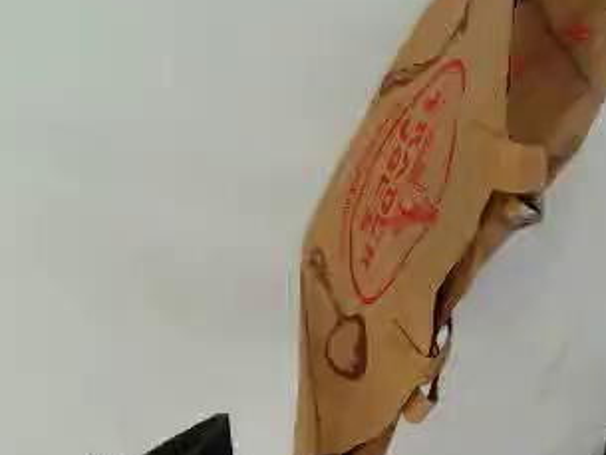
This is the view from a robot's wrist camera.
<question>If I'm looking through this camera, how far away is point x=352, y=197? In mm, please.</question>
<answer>466 millimetres</answer>
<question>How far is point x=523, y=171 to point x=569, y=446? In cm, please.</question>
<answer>58.1 centimetres</answer>
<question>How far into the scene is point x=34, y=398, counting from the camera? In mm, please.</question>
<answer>833 millimetres</answer>
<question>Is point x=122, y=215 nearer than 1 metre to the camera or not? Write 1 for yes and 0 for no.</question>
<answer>1</answer>
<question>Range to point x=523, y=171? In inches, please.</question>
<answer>7.8 inches</answer>
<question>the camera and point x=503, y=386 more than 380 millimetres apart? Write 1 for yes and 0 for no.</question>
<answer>1</answer>
